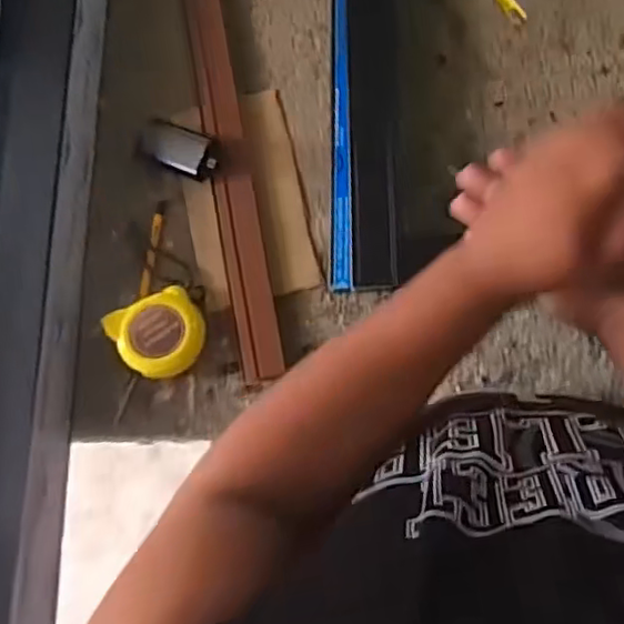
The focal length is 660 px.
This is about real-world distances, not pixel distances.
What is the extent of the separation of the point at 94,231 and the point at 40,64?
0.553 feet

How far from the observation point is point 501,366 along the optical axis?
0.625 metres

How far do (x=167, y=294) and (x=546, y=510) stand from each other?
442 millimetres

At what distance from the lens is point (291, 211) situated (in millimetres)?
678

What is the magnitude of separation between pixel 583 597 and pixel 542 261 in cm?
21.5

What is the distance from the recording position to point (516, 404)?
1.436ft

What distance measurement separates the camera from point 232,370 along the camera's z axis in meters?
0.670

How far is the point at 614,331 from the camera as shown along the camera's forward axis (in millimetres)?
447

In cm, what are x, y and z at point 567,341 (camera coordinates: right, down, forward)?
(25.4, 2.5, 62.1)

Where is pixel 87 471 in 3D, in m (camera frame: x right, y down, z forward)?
(-0.416, 0.290, 1.406)

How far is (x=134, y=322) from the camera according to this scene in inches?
25.39

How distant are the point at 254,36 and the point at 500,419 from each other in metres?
0.506

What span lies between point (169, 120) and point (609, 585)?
0.594m

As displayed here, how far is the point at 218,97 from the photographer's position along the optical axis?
0.692 m

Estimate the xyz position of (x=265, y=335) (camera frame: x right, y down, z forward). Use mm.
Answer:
(-37, 16, 646)

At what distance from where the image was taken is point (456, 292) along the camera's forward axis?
430 millimetres

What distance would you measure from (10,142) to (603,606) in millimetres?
615

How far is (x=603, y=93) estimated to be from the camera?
642 mm
